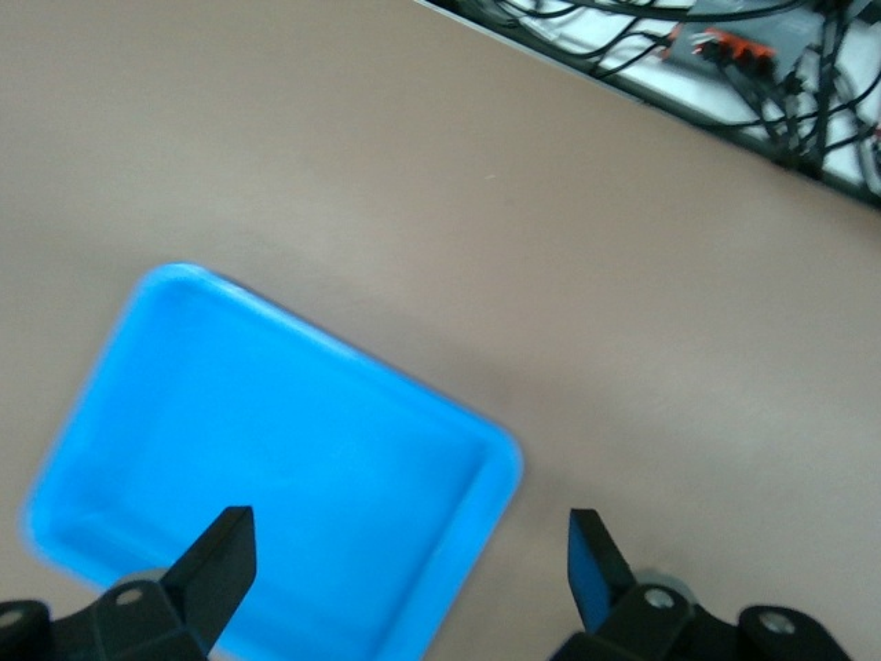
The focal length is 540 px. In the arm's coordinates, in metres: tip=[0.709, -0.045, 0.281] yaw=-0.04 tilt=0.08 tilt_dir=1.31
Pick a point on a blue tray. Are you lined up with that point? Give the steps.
Blue tray: at (218, 402)
Spot straight below the gripper: (427, 409)
Error right in the picture ~ -0.174 m
Error up in the picture ~ 0.008 m
Picture right, in the arm's axes = (cos(yaw), sin(yaw)) = (cos(-0.04), sin(-0.04)) = (0.999, -0.040)
Picture up, in the arm's axes = (-sin(yaw), cos(yaw)) = (0.040, 0.999)
Move = error right * picture right + error up * picture up = -0.174 * (0.999, -0.040) + 0.008 * (0.040, 0.999) = (-0.174, 0.015) m
Goal = tip + move = (0.709, -0.045) + (-0.174, 0.015) = (0.535, -0.030) m
Distance to move = sqrt((-0.174)**2 + 0.015**2) = 0.175 m
Lined up (within 0.02 m)? 0.175 >= 0.02, so no
